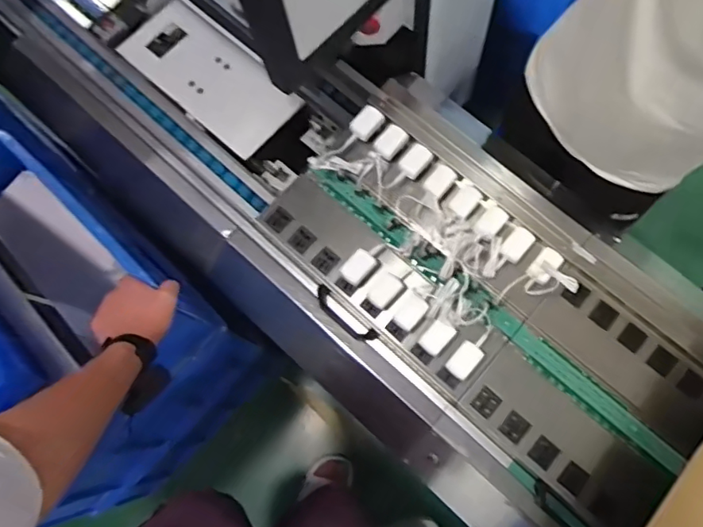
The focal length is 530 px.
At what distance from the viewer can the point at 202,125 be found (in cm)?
113.0

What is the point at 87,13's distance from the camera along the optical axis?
1.538 m

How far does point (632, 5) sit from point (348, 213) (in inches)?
21.73

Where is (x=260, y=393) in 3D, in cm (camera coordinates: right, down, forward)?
(-25.0, 36.1, 151.3)

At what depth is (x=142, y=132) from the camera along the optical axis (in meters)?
1.092

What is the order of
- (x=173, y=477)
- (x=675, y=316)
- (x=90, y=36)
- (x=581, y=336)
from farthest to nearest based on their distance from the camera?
(x=173, y=477) → (x=90, y=36) → (x=675, y=316) → (x=581, y=336)

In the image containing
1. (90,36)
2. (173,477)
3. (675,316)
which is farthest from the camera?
(173,477)

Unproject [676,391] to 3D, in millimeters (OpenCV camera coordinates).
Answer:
(547, 216, 856)

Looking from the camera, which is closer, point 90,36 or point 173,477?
point 90,36

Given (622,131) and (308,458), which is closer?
(622,131)

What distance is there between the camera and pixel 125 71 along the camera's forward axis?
3.761 ft

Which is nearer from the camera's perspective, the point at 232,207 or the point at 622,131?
the point at 622,131

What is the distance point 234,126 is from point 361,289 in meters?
0.458

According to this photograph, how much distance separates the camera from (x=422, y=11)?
101.5 centimetres

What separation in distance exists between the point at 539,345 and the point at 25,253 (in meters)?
0.916

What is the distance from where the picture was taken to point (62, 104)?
46.50 inches

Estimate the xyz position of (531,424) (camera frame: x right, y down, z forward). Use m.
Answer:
(0.300, 0.267, 0.864)

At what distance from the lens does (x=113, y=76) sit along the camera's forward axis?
1.136 meters

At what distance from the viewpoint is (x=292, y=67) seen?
2.693ft

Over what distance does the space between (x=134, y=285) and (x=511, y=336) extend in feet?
1.960

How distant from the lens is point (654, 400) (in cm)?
85.6

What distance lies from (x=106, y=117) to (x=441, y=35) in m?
0.699

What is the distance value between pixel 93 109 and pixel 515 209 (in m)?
0.838
